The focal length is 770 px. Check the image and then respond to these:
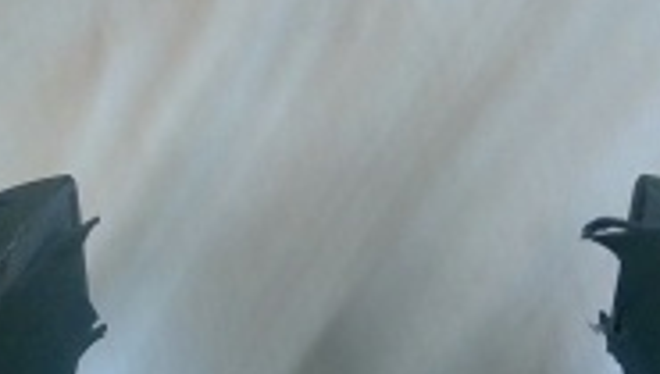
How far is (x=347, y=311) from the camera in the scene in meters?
0.134

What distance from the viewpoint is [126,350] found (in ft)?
0.445

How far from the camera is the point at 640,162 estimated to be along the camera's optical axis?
13.9 centimetres

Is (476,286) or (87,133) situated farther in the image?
(87,133)

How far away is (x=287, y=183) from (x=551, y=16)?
61mm

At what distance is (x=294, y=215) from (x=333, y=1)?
48 mm

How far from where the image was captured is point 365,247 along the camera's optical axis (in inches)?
5.44

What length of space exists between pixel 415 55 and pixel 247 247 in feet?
0.165

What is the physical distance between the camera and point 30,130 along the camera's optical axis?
15.7 centimetres

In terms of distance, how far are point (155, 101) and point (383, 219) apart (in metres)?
0.053

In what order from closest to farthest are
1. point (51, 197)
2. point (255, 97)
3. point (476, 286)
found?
point (51, 197) < point (476, 286) < point (255, 97)

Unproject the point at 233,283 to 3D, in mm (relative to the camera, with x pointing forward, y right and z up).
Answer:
(138, -17, -18)

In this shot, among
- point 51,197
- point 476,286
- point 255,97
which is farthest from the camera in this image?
point 255,97

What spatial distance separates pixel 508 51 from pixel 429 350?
6.0 centimetres

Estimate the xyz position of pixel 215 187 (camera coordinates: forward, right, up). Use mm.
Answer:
(147, -22, 0)

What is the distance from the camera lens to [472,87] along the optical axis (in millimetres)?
149

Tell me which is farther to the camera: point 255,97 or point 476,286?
point 255,97

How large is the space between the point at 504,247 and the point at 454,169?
17 mm

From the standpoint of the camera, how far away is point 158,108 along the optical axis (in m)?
0.156

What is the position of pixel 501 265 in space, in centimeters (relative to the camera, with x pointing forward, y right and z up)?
(13.4, 2.9, -1.4)

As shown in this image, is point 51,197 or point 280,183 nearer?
point 51,197

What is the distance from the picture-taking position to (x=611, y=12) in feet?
0.501

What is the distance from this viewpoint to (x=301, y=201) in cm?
14.3
